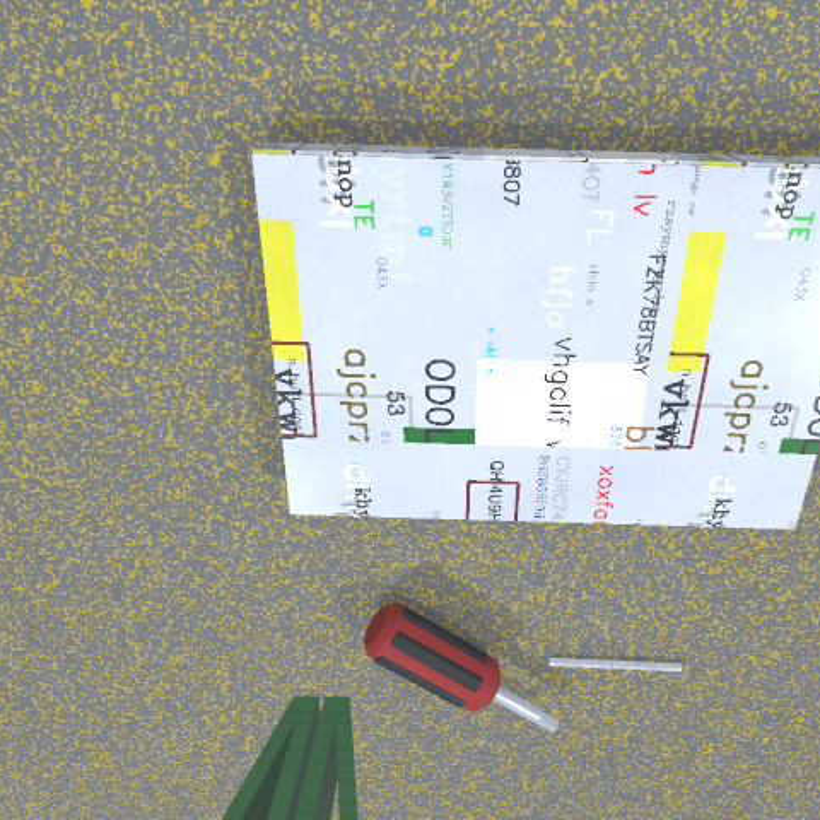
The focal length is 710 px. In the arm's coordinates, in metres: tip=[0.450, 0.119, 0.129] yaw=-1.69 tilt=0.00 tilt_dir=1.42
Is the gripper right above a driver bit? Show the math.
Driver bit: pixel (615, 663)
Spot straight below the gripper: (414, 325)
Offset right in the image: about 0.081 m
Offset up in the image: about -0.153 m
Image right, in the arm's axes = (cos(yaw), sin(yaw)) = (cos(-1.69), sin(-1.69)) = (-0.119, -0.993)
Image up, in the arm's axes = (-sin(yaw), cos(yaw)) = (0.993, -0.119)
Move = offset right * image right + offset up * image up = 0.081 * (-0.119, -0.993) + (-0.153) * (0.993, -0.119) = (-0.162, -0.062) m
Target = tip + move = (0.450, 0.119) + (-0.162, -0.062) = (0.288, 0.057) m
Length of the move = sqrt((-0.162)^2 + (-0.062)^2) = 0.173 m
Lined up (within 0.02 m)? 0.173 >= 0.02, so no
